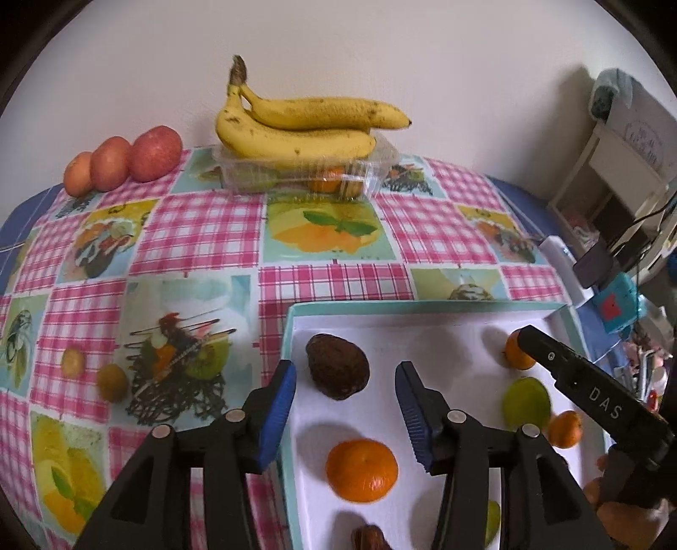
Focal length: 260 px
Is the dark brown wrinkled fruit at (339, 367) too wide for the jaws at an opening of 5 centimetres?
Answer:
nope
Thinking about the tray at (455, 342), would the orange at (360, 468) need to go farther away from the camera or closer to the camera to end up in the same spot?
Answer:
farther
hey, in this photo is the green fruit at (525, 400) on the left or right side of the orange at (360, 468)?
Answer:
right
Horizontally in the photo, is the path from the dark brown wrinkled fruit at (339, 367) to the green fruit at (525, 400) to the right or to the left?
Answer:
right
